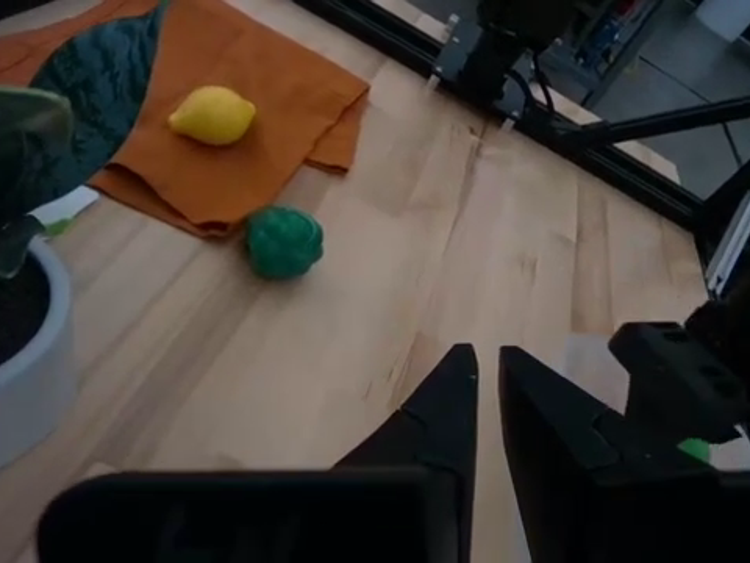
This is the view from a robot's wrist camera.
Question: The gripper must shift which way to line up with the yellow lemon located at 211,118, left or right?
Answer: left

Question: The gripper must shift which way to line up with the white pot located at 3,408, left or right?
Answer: left

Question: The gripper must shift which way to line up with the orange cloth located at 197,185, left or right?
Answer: left

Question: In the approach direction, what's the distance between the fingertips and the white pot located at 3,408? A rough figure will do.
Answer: 71 mm

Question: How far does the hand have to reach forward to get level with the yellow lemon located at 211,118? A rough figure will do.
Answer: 298 mm

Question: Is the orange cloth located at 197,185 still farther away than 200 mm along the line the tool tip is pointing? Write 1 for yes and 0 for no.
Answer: 1

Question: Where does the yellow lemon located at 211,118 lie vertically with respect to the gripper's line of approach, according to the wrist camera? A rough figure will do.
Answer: up: 46 mm

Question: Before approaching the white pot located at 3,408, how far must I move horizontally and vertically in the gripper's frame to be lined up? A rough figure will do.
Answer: left: 182 mm / down: 56 mm

